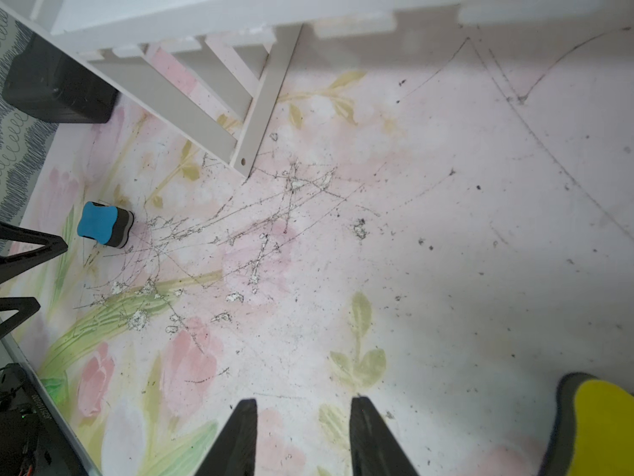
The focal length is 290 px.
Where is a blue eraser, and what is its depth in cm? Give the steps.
Pixel: (106, 222)
Edges: (99, 242), (110, 206)
Span in pixels = sqrt((110 - 99)**2 + (242 - 206)**2) = 38 px
Physical span ~ 3.8 cm
Distance from the camera = focal length * physical span / span in pixels = 290 * 3.8 / 38 = 29.0 cm
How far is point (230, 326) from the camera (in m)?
0.225
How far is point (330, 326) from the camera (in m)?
0.188
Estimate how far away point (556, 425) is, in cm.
12.8
